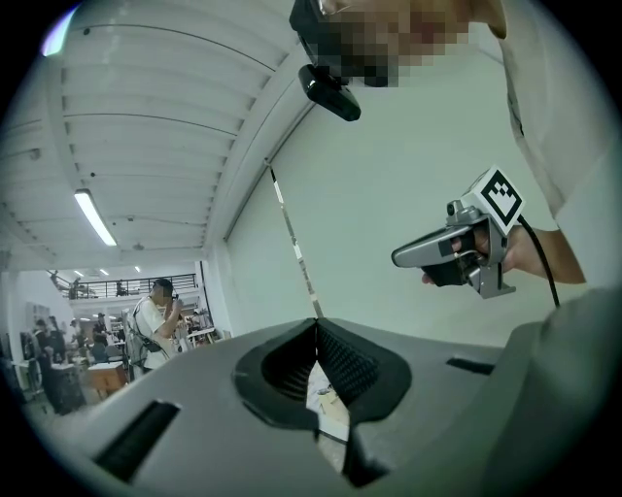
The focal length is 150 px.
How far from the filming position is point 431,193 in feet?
1.689

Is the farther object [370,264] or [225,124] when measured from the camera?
[225,124]

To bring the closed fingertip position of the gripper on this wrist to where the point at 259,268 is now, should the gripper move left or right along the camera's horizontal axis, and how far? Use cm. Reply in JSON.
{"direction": "left", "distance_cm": 59.6}

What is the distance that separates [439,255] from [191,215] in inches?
112.17

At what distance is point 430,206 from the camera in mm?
525

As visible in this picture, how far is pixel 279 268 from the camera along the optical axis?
4.187 feet

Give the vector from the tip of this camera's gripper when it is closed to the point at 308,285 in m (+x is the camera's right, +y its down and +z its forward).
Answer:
(-0.037, 0.226, 0.923)

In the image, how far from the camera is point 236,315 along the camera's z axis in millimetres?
2029

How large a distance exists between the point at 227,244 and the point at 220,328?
1993mm

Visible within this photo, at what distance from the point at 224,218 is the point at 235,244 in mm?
422

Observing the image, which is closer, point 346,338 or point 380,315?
point 346,338

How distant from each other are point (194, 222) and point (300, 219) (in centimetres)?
225.8

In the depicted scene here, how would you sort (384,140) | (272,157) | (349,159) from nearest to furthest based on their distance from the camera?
(384,140) < (349,159) < (272,157)

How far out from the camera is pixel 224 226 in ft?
7.006

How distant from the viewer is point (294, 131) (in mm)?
1097

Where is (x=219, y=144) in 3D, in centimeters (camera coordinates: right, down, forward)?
(-98.2, -108.7, 120.3)

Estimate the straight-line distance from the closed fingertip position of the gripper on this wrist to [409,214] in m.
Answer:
0.678

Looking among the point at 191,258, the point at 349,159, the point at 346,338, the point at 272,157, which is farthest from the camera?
the point at 191,258

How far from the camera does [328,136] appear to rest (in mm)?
870

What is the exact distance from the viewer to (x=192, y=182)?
146.9 centimetres

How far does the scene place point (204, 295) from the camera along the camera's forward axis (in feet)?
18.137

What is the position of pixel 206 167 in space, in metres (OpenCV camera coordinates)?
(-1.249, -0.942, 1.384)

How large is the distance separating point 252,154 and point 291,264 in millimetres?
1154

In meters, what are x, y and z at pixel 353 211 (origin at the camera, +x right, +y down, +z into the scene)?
(0.225, -0.200, 0.785)

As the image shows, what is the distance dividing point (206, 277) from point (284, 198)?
3448 millimetres

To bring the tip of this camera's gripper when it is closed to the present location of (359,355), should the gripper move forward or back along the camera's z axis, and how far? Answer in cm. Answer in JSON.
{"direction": "back", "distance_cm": 5.0}
